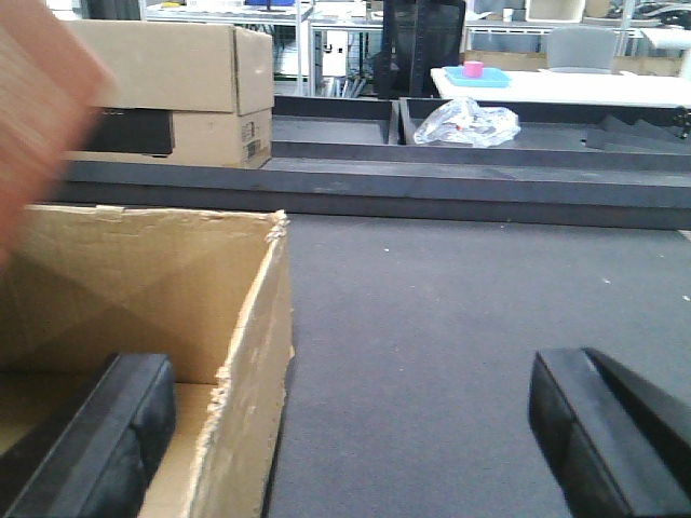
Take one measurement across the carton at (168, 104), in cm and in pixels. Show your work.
Real size ≈ 22.8 cm
Endpoints: (166, 163), (171, 23)
Size in the image = √((171 − 166)² + (163 − 23)²) = 140 px
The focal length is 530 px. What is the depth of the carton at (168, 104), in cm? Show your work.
Distance from the camera = focal length × real size ÷ size in the image = 530 × 22.8 ÷ 140 = 86.3 cm
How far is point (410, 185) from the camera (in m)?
0.89
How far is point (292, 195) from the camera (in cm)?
91.5
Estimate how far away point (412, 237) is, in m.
0.85
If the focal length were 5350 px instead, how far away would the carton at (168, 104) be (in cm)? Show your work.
Distance from the camera = focal length × real size ÷ size in the image = 5350 × 22.8 ÷ 140 = 871.3 cm
